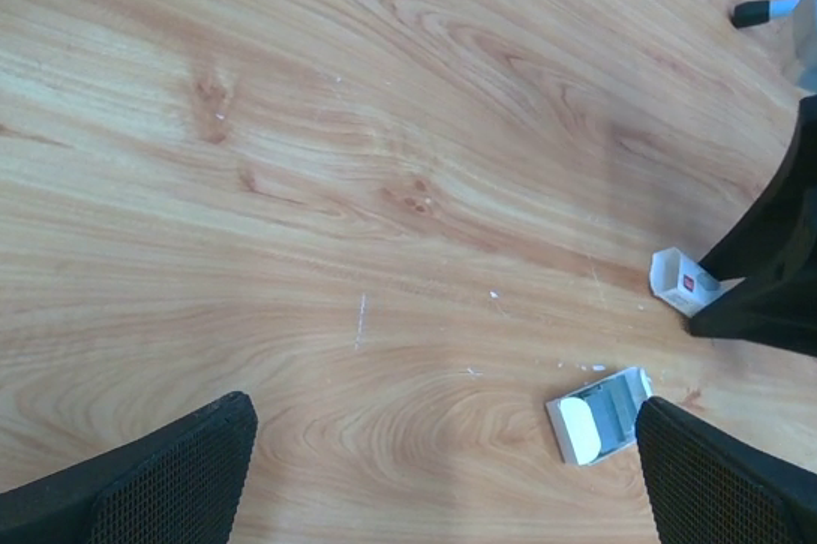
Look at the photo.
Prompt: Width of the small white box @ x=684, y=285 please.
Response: 39 millimetres.

